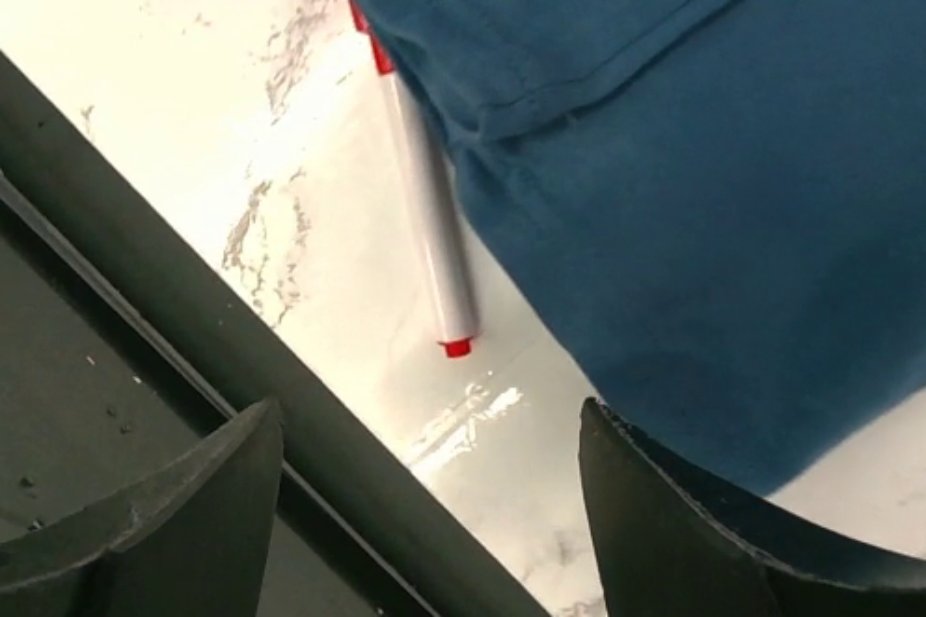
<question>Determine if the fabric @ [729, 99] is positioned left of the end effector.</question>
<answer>no</answer>
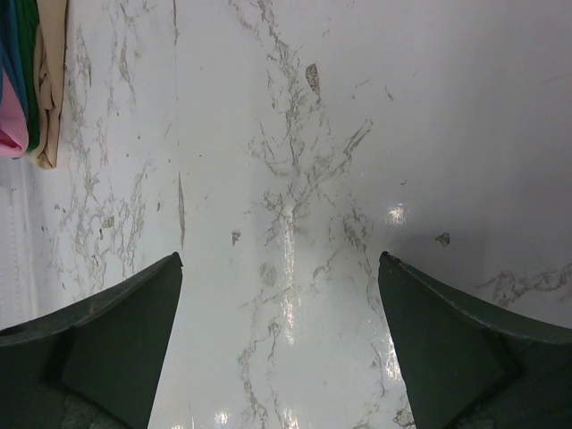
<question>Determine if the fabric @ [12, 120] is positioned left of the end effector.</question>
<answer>yes</answer>
